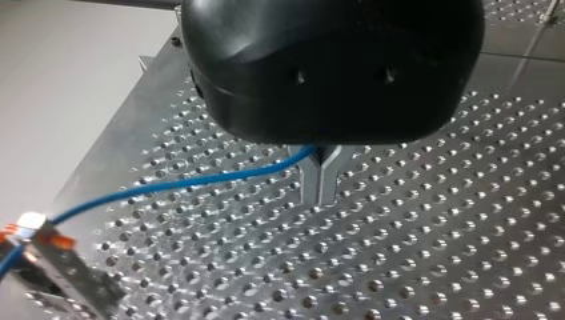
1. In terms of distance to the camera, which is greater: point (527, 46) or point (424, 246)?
Point (527, 46)
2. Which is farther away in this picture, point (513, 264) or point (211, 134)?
Point (211, 134)
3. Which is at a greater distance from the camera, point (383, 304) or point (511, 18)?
Point (511, 18)
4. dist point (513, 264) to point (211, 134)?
0.252m
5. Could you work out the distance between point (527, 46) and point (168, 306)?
0.433m
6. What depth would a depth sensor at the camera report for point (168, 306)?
0.263m
